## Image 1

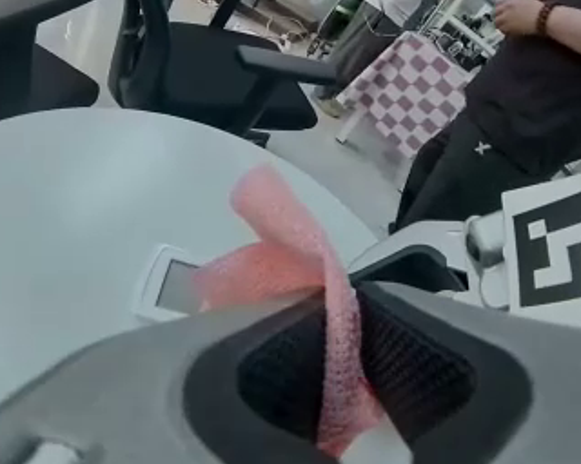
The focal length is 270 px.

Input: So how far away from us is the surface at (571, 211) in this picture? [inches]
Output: Around 3.5 inches.
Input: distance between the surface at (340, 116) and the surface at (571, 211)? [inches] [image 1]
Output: Somewhere around 71.6 inches.
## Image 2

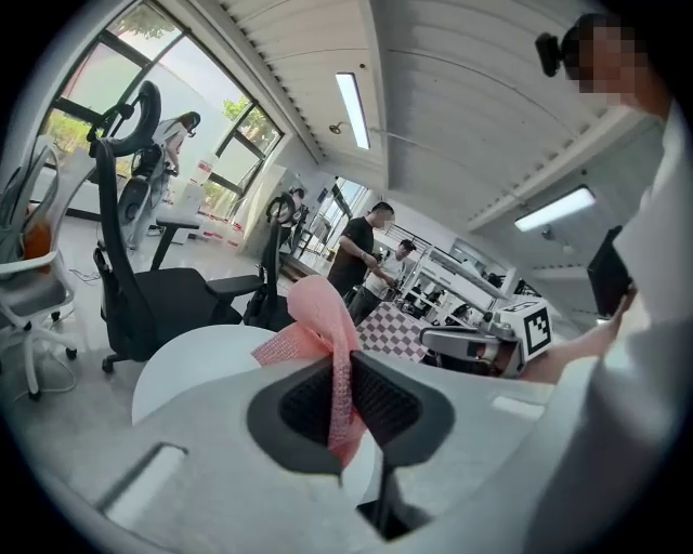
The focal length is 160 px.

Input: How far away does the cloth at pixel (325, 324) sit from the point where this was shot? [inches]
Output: 4.2 inches from the camera.
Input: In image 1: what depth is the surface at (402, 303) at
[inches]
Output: The depth is 3.5 inches.
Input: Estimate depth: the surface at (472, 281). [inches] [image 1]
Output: It's about 5.8 inches away.
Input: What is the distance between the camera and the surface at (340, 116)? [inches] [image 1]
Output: Somewhere near 67.8 inches.
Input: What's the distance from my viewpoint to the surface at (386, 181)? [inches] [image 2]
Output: I'd estimate 120.9 inches.
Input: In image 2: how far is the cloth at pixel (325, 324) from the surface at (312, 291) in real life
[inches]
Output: I'd say 1.1 inches.
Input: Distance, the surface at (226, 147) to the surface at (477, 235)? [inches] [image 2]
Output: About 203.2 inches, straight-line.
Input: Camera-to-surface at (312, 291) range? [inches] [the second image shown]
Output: Somewhere near 4.8 inches.
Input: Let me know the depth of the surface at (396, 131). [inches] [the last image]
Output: I'd estimate 74.5 inches.
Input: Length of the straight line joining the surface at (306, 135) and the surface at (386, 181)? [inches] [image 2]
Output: Looks like 81.2 inches.
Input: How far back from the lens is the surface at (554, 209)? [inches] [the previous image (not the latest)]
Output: About 3.8 inches.
